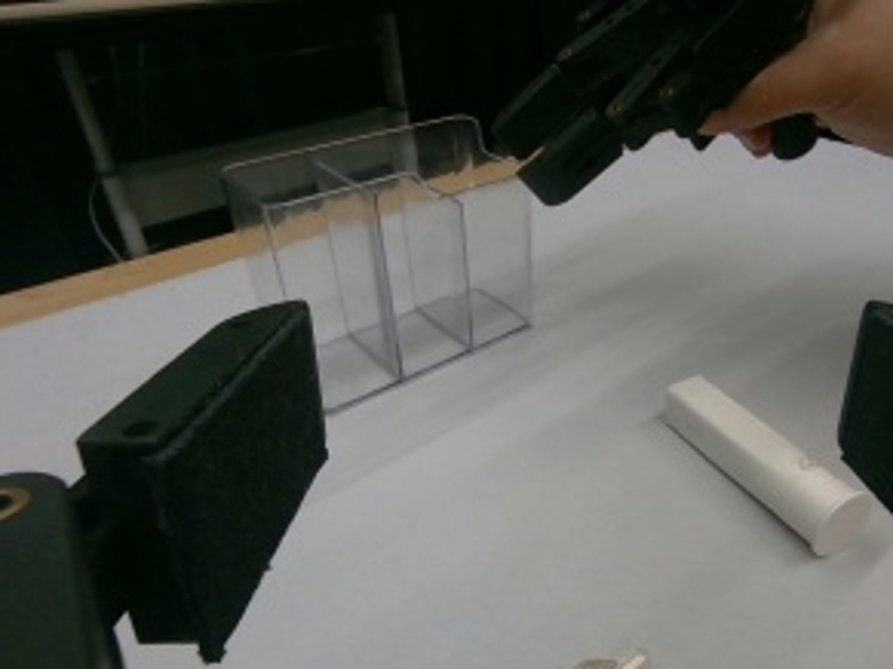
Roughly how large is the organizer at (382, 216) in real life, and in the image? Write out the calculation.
Real size ≈ 13.3 cm
Opposite edges: (258, 295), (529, 208)
Size in pixels = √((529 - 258)² + (295 - 208)²) = 285 px
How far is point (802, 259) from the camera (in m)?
0.436
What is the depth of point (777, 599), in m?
0.222
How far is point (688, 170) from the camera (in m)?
0.589
